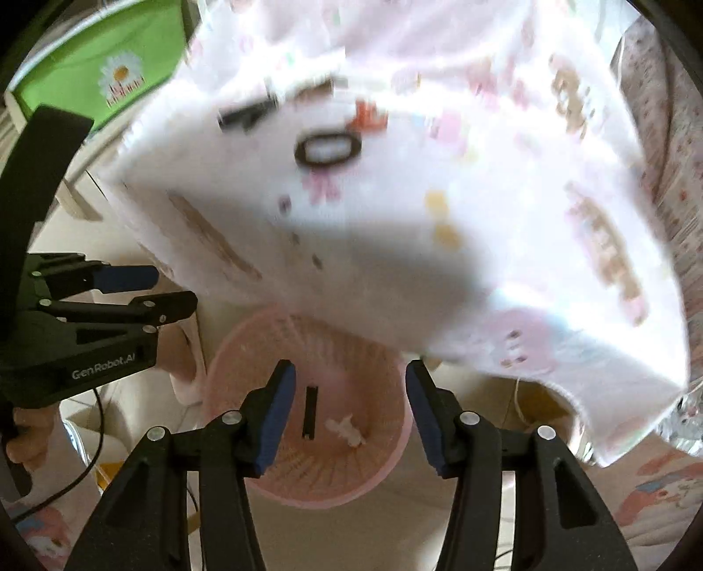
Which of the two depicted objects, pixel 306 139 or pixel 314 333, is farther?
pixel 314 333

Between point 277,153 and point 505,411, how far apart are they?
0.55m

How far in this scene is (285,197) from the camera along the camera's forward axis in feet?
0.38

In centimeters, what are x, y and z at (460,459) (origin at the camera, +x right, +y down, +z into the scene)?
(3.1, 4.6, 6.1)

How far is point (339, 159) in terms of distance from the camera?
13.0 cm

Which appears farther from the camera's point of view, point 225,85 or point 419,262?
point 225,85

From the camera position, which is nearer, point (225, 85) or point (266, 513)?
point (225, 85)

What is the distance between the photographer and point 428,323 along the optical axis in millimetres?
136

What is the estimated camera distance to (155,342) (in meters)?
0.09

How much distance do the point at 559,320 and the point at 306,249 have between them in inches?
4.61

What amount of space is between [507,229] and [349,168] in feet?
0.27

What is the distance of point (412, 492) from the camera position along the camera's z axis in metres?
0.39

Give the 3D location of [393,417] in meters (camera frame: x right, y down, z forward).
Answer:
(0.052, 0.150, 0.309)

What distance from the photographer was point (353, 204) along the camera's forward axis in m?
0.11

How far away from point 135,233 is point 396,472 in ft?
1.87

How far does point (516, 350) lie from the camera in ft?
0.39

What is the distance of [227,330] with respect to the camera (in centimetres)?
55.4

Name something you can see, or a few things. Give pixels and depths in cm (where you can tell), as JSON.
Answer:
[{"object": "pink perforated basket", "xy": [264, 365], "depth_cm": 38.0}, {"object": "black strip", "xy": [310, 413], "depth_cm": 45.6}, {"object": "crumpled white tissue", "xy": [347, 431], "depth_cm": 43.6}, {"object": "black ring", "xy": [327, 149]}]
